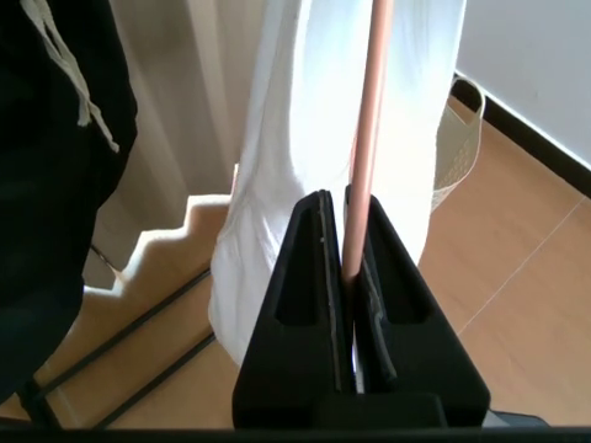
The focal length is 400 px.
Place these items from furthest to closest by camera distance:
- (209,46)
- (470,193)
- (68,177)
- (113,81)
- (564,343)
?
(470,193), (564,343), (209,46), (113,81), (68,177)

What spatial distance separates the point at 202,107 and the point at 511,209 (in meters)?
1.069

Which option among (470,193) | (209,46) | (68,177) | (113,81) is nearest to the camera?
(68,177)

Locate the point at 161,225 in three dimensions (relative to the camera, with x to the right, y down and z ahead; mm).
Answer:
(-419, 14, 1275)

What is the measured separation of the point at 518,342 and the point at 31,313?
1163 millimetres

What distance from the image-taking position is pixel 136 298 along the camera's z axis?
121.4cm

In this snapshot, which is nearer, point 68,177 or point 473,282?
point 68,177

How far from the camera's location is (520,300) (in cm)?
117.4

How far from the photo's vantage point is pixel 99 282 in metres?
1.168

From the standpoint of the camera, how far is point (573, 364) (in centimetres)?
107.1

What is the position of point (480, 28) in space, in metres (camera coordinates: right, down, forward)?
(0.649, -0.675, 1.381)

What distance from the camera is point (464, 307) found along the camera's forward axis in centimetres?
116.8

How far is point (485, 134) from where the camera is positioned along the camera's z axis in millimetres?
1532

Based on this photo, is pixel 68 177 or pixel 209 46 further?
pixel 209 46

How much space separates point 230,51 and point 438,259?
33.69 inches

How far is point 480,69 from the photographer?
57.91 inches

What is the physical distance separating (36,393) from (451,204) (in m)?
1.358

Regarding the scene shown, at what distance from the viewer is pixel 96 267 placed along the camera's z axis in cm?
111.3

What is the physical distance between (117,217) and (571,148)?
1.495 meters

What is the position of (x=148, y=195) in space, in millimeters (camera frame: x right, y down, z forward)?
(-405, -73, 1119)

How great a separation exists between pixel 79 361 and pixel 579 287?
1.480m

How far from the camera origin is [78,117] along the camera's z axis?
1.477ft
